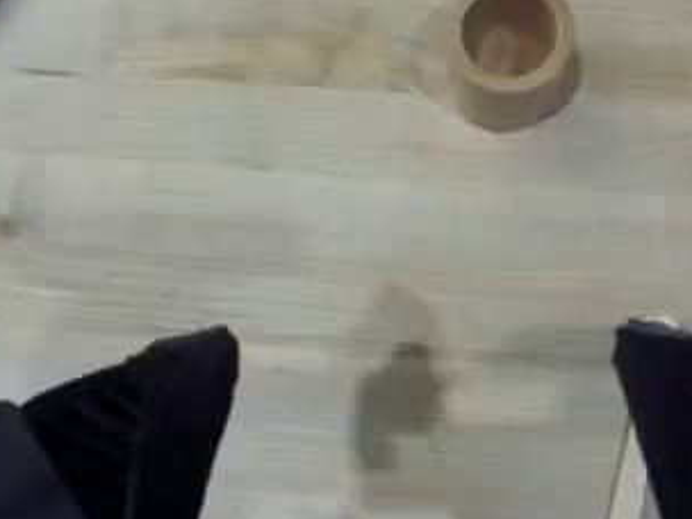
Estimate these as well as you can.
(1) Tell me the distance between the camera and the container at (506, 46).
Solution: It's about 0.419 m away.
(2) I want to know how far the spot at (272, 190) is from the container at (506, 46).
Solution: Straight line: 0.140 m.
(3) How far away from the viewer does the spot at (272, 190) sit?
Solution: That's 0.436 m.
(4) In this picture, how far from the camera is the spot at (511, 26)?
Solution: I'd estimate 0.410 m.
